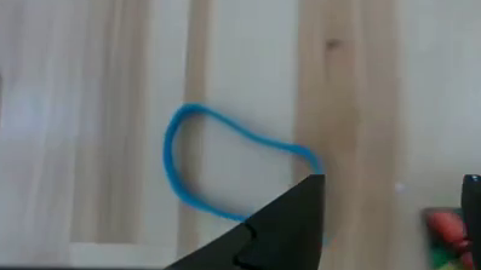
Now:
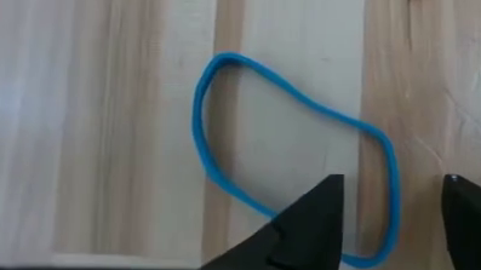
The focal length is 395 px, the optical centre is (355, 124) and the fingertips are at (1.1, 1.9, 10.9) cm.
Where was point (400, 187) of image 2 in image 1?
[325, 194]
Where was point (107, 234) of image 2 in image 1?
[109, 228]
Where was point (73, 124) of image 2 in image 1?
[84, 145]
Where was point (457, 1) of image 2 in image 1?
[366, 48]
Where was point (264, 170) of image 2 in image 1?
[222, 189]
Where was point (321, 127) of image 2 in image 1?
[264, 153]
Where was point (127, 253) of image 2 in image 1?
[125, 242]
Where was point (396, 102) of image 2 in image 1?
[321, 130]
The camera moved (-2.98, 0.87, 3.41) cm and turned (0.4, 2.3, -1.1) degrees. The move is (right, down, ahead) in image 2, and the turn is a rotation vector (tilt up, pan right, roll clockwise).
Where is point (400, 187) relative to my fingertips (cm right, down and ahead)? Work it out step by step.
In image 1: (325, 194)
Lens distortion: small
With the camera's turn undone = (325, 194) rotated by (-0.4, -2.3, 1.1) degrees = (308, 196)
Parallax in x = 308 − 400 = -92 px
Pixels from centre = 308 − 355 = -47 px
Depth = (focal length × move right − pixels from centre × move ahead) ÷ parallax = (395 × (-2.98) − (-47) × 3.41) ÷ (-92) = (-1177.1 − (-160.27)) ÷ (-92) = -1016.83 ÷ (-92) = 11.1 cm
Right of the camera = (x − centre x) × depth ÷ focal length = (400 − 355) × 11.1 ÷ 395 = 1.3 cm
Down from the camera = (y − centre y) × depth ÷ focal length = (187 − 124) × 11.1 ÷ 395 = 1.8 cm
From the fingertips = (right, down, depth) − fingertips = (1.3, 1.8, 11.1) − (1.1, 1.9, 10.9) = (0.2, -0.1, 0.2) cm
Would the fingertips close on that exact spot? yes
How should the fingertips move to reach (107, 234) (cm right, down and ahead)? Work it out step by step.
In image 1: (109, 228)
Lens distortion: small
With the camera's turn undone = (109, 228) rotated by (-0.4, -2.3, 1.1) degrees = (84, 229)
Parallax in x = 84 − 107 = -23 px
Pixels from centre = 84 − 355 = -271 px
Depth = (focal length × move right − pixels from centre × move ahead) ÷ parallax = (395 × (-2.98) − (-271) × 3.41) ÷ (-23) = (-1177.1 − (-924.11)) ÷ (-23) = -252.99 ÷ (-23) = 11.0 cm
Right of the camera = (x − centre x) × depth ÷ focal length = (107 − 355) × 11.0 ÷ 395 = -6.9 cm
Down from the camera = (y − centre y) × depth ÷ focal length = (234 − 124) × 11.0 ÷ 395 = 3.1 cm
From the fingertips = (right, down, depth) − fingertips = (-6.9, 3.1, 11.0) − (1.1, 1.9, 10.9) = (-8.0, 1.2, 0.1) cm
Would the fingertips close on that exact spot? no
